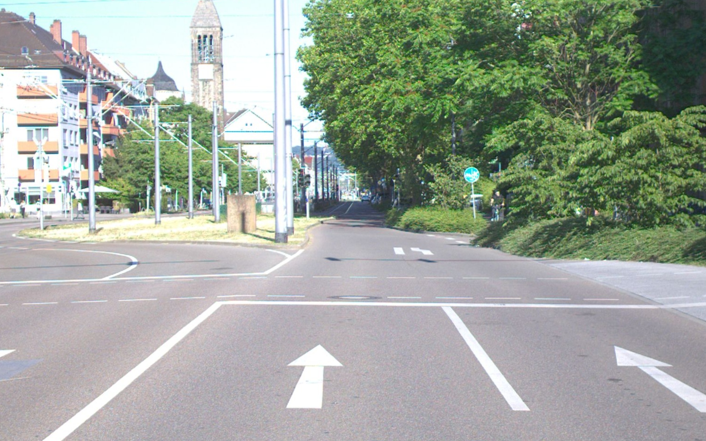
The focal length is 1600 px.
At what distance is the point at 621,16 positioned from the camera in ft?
227

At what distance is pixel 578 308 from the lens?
21.0 m

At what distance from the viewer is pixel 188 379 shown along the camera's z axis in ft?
42.8

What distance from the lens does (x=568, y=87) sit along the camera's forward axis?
6989 centimetres

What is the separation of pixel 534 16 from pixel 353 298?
4696 cm

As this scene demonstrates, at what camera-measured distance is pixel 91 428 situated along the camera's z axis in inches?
413

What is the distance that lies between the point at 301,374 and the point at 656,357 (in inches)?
146

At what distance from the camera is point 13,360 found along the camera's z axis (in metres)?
15.1

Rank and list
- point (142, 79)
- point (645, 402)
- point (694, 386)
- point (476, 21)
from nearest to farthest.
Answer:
point (645, 402) < point (694, 386) < point (476, 21) < point (142, 79)

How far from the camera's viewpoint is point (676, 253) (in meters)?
33.3

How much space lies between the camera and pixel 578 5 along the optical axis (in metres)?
64.5

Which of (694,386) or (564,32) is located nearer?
(694,386)

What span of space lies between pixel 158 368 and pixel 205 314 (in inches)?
222

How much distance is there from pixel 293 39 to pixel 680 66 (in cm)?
2305

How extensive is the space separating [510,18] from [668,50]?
1273cm

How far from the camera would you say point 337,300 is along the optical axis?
71.9ft

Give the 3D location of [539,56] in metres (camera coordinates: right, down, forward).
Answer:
(7.81, -6.82, 67.09)

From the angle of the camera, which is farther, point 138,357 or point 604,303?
point 604,303

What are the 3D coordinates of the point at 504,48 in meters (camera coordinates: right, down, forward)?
(6.65, -7.52, 70.32)

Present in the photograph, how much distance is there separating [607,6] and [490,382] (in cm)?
5566

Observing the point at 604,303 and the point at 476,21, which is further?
the point at 476,21

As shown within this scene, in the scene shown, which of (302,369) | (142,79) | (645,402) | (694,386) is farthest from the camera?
(142,79)

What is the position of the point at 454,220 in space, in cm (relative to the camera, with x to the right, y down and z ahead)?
(408, -1, 6462)
